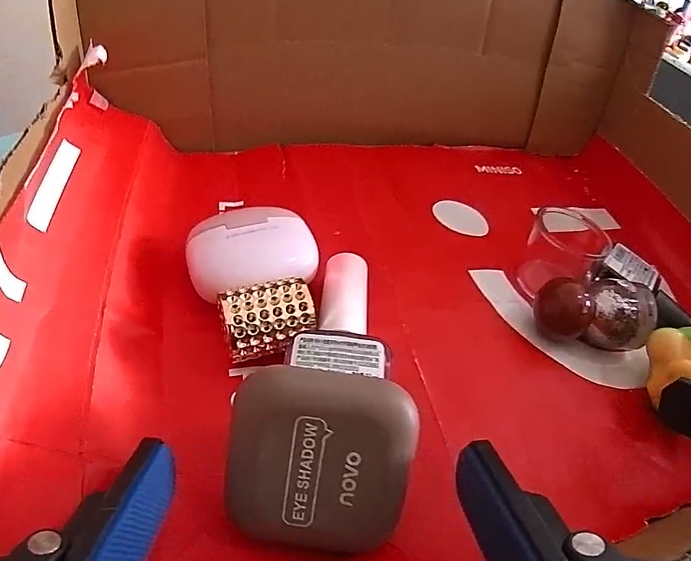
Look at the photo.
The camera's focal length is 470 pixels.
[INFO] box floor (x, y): 27,418
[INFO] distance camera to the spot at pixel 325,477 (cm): 10.9
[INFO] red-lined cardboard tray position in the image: 394,89
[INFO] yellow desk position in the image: can't see any yellow desk
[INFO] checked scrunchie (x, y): no checked scrunchie in this image
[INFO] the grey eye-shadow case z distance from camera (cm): 11.0
